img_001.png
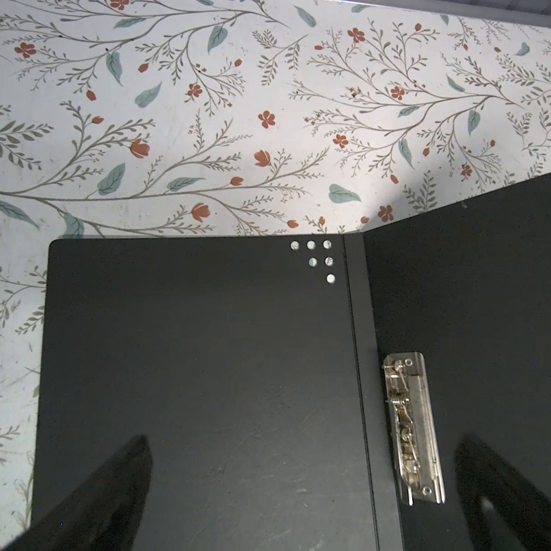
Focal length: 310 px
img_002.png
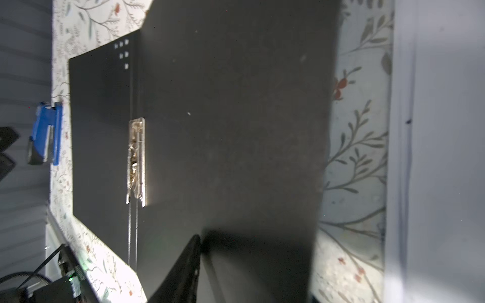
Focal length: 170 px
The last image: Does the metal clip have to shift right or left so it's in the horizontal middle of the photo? right
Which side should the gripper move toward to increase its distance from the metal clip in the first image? left
